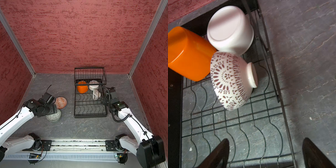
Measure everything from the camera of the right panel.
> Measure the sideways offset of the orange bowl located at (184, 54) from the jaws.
Something like 16.8 cm left.
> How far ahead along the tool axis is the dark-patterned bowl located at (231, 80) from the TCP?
Roughly 8.8 cm ahead of the tips.
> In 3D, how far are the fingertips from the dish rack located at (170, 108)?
29.1 cm away.
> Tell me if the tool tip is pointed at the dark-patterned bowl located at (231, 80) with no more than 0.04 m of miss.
Nope
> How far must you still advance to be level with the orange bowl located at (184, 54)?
Estimated 16.3 cm.
